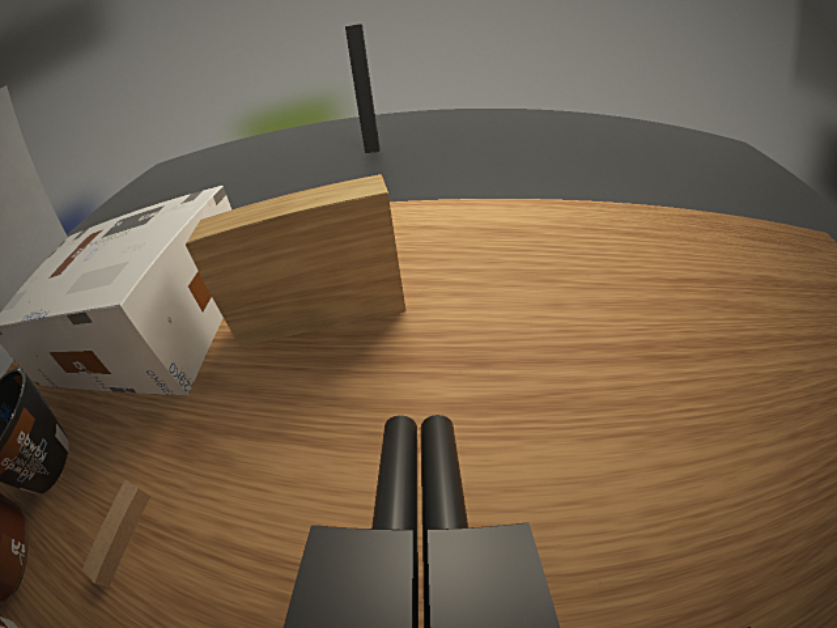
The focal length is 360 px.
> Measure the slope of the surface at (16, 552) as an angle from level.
roughly 90°
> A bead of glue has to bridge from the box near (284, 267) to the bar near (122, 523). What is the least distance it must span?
roughly 119 millimeters
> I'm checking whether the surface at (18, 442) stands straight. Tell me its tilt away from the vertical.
roughly 8°
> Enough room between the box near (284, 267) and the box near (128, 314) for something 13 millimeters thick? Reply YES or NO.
YES
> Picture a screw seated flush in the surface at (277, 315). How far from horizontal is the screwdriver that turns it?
roughly 0°
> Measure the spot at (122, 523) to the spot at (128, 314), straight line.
roughly 117 millimeters
